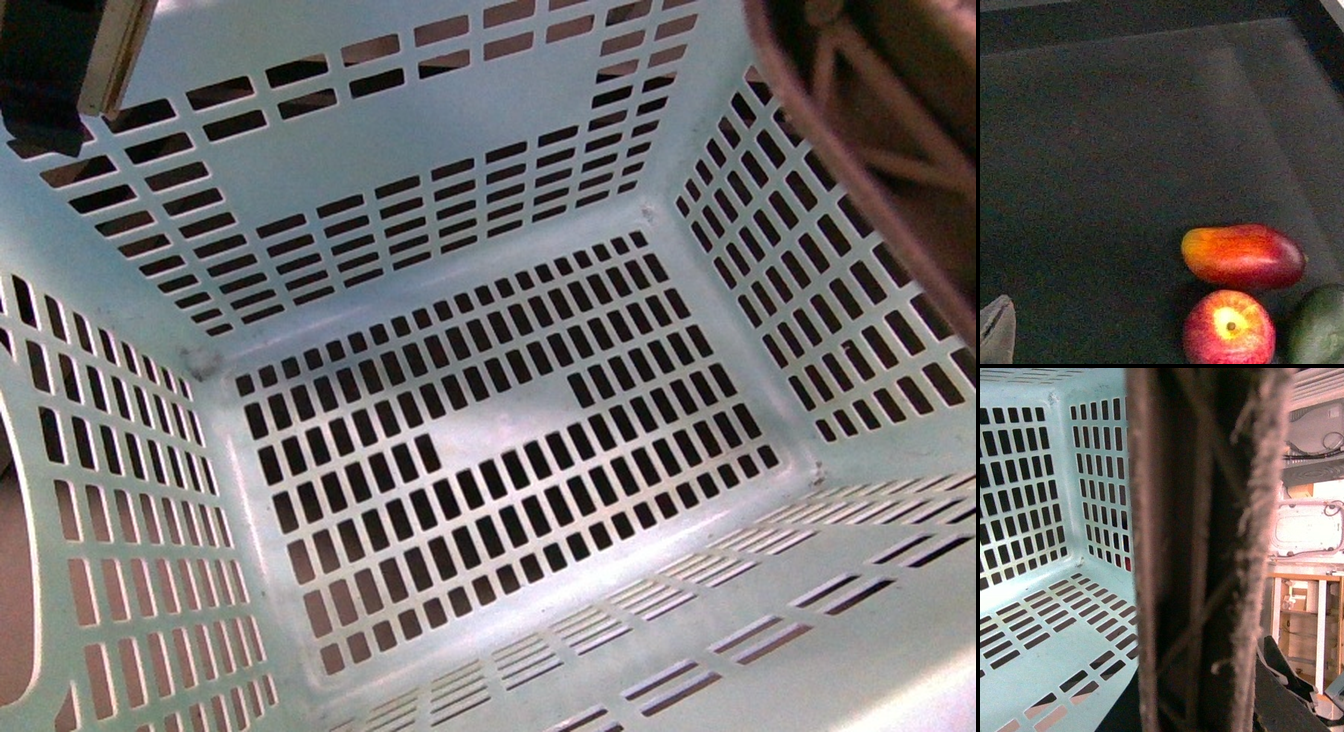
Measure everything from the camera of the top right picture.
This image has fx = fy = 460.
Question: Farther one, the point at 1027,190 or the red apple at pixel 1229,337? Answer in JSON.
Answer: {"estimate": "point at 1027,190"}

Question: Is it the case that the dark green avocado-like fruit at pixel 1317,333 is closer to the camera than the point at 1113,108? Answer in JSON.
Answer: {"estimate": true}

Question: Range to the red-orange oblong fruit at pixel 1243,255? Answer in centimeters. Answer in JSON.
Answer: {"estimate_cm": 44.9}

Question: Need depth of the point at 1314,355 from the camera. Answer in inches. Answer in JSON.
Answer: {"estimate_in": 15.4}

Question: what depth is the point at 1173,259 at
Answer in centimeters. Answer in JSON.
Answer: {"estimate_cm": 49.1}

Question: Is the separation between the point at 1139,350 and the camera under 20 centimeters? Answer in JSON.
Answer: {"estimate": false}

